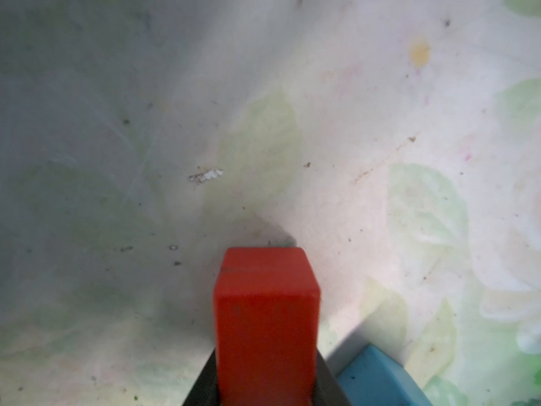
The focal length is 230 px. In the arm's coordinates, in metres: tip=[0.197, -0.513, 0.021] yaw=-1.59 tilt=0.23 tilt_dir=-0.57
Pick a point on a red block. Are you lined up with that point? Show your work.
Red block: at (282, 343)
Spot straight below the gripper: (266, 335)
Error right in the picture ≈ 0.002 m
Error up in the picture ≈ 0.023 m (measured parallel to the ground, though from here the point appears below the landing spot)
Picture right, in the arm's axes = (cos(yaw), sin(yaw)) = (cos(-1.59), sin(-1.59)) = (-0.019, -1.000)
Picture up, in the arm's axes = (-sin(yaw), cos(yaw)) = (1.000, -0.019)
Move = error right · picture right + error up · picture up = 0.002 · (-0.019, -1.000) + 0.023 · (1.000, -0.019) = (0.023, -0.002) m
Goal = tip + move = (0.197, -0.513) + (0.023, -0.002) = (0.220, -0.515) m
Distance to move = √(0.023² + (-0.002)²) = 0.023 m
Lined up (within 0.02 m)? 0.023 ≥ 0.02, so no
